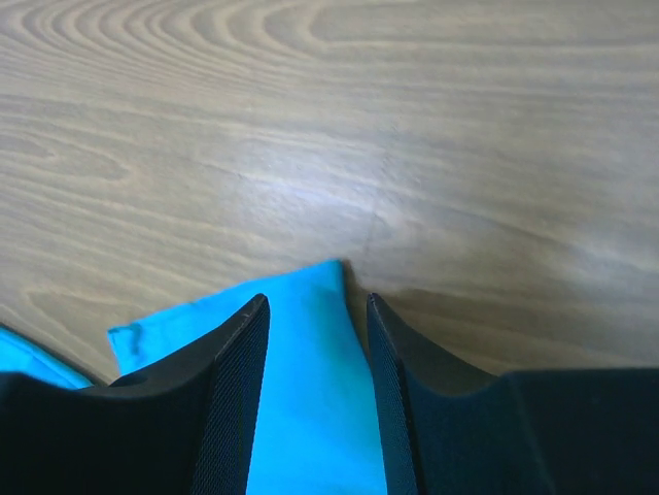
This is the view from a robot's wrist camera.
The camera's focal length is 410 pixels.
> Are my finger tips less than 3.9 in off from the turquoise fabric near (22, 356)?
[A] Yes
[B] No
B
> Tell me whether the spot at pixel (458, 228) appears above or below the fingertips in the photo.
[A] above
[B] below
A
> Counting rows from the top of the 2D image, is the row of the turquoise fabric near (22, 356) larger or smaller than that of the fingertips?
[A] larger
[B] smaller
A
